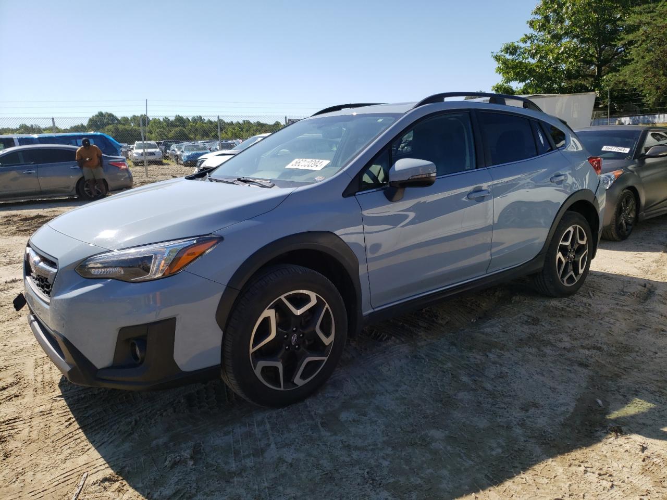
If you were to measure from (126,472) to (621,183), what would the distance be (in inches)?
271

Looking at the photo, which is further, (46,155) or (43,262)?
(46,155)

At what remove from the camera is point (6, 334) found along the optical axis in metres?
3.89

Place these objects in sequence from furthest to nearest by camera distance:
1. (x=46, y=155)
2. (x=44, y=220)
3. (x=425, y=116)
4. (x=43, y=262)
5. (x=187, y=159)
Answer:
(x=187, y=159) > (x=46, y=155) > (x=44, y=220) > (x=425, y=116) > (x=43, y=262)

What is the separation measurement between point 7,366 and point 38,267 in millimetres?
1163

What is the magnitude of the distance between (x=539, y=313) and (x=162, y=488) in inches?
128

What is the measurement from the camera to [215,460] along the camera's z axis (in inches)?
94.3

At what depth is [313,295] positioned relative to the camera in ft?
8.96

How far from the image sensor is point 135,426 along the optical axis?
2.68m

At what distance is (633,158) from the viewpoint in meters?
7.12

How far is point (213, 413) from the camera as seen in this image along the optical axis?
2.78 metres

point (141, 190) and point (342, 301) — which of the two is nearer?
point (342, 301)

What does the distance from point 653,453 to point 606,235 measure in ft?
17.0

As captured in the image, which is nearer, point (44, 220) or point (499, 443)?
point (499, 443)

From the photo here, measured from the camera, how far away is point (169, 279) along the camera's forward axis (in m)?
2.29

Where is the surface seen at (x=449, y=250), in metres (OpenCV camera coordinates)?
(0.79, 0.01, 3.39)

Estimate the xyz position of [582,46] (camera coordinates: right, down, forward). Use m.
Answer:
(17.21, -14.08, 34.50)

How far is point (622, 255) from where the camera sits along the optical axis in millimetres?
6156

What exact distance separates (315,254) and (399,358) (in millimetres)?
1062

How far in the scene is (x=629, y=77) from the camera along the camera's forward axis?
3041 centimetres

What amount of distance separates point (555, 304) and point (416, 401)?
7.20 ft

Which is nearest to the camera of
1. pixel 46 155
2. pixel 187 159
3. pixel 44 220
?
pixel 44 220

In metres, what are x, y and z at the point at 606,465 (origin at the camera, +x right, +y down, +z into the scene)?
(1.27, 1.01, 2.33)
